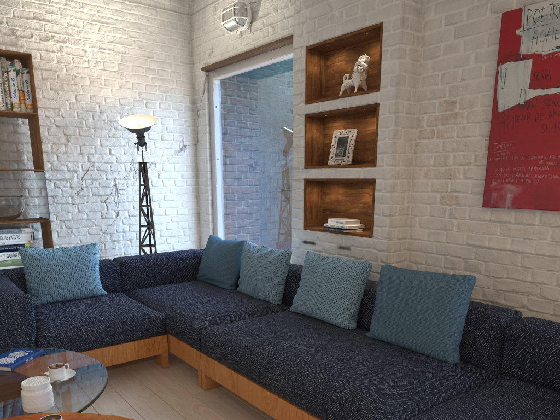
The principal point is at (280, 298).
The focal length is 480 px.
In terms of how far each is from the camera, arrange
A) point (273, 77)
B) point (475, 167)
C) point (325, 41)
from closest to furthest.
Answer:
point (475, 167), point (325, 41), point (273, 77)

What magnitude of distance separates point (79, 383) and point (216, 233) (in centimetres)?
317

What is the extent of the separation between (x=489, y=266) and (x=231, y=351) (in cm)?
151

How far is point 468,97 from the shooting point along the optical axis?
2.60 metres

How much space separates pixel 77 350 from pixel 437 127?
2508 mm

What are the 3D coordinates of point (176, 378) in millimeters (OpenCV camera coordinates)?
(-673, 517, 3111)

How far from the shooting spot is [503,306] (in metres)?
2.62

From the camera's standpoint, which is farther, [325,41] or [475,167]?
[325,41]

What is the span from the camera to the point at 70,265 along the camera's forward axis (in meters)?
3.36

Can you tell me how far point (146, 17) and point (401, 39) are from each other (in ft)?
9.41

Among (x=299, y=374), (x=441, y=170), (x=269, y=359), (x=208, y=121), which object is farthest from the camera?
(x=208, y=121)

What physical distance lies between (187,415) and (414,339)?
1.28m

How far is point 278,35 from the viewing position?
3.74m

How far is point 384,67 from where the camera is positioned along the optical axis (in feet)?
9.19

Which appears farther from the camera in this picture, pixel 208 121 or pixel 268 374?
pixel 208 121

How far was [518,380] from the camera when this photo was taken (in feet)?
6.83

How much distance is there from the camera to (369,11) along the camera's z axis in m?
2.82

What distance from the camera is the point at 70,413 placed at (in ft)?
5.60

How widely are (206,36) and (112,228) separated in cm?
204

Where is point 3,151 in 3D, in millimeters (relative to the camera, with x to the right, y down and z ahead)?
(-2303, -1228, 3964)

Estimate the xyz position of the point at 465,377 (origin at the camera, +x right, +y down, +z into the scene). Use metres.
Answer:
(0.84, 0.35, 2.15)

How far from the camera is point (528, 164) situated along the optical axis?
93.6 inches

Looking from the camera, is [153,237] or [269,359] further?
[153,237]
